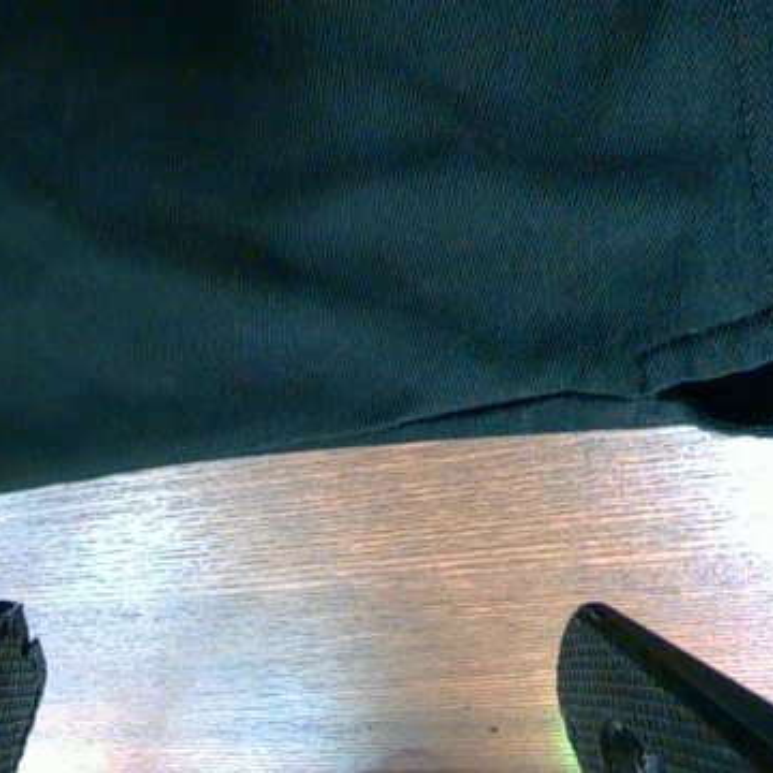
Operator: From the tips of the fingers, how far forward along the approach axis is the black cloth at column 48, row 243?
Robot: 0.10 metres.
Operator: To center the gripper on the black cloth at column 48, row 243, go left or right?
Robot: Left.
